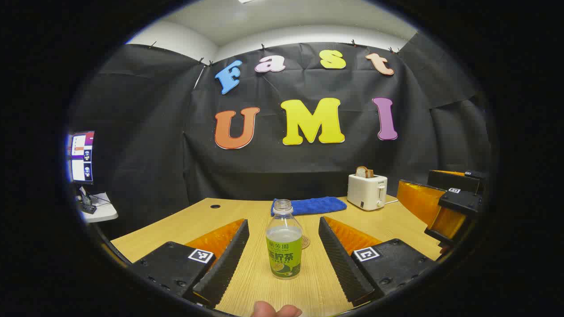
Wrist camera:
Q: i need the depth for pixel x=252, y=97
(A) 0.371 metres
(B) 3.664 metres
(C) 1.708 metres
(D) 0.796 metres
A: D
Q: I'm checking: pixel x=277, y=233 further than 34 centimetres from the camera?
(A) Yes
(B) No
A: B
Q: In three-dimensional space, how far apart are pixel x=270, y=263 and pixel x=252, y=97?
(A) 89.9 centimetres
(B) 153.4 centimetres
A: A
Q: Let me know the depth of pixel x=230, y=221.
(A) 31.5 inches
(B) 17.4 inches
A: B
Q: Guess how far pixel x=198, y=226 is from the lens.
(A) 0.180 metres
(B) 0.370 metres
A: B
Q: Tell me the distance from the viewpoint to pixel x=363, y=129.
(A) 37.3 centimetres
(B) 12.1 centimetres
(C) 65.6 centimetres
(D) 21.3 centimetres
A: C
